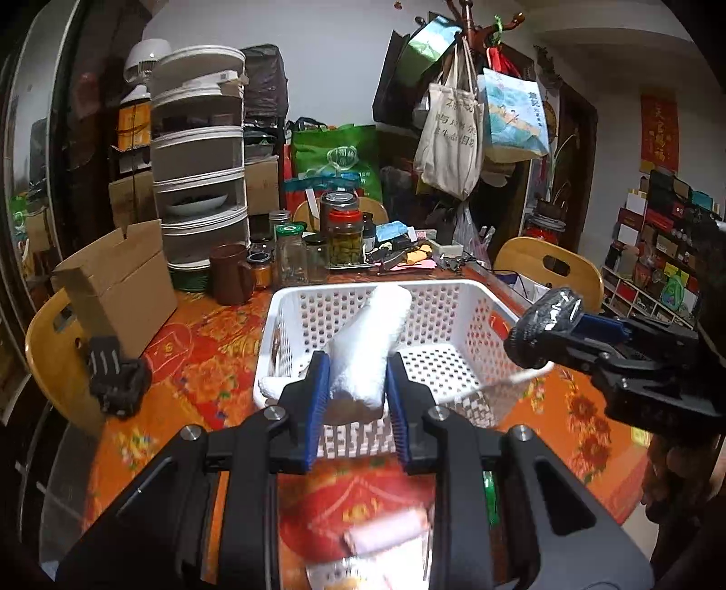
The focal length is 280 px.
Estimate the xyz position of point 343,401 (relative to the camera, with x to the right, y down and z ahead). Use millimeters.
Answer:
(-5, 49, 113)

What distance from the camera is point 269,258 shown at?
600 mm

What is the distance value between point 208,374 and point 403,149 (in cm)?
137.8

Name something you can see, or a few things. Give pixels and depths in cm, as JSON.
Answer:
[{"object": "stacked food cover tower", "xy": [199, 164], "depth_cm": 48.6}, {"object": "cardboard box", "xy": [118, 285], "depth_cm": 33.0}, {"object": "brown mug", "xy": [229, 274], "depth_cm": 52.9}, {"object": "rolled white towel", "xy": [370, 340], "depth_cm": 13.3}, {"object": "dark roll", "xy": [544, 327], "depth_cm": 14.2}, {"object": "white perforated basket", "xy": [454, 308], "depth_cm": 42.2}]

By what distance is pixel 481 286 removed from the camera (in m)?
0.391

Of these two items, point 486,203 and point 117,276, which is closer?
point 117,276

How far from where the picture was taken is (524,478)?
1.79 inches

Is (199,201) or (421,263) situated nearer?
(199,201)

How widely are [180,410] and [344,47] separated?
65.83 inches

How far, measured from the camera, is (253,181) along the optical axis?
0.928 meters

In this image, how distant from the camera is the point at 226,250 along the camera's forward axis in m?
0.546

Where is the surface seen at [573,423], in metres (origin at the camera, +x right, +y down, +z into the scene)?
(0.324, 0.202, 0.284)

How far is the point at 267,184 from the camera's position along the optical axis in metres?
0.958

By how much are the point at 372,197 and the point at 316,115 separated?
0.547 metres

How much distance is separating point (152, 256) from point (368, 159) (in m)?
0.956

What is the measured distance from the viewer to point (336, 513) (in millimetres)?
215

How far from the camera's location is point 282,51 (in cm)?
101.7

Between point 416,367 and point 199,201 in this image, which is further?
point 199,201
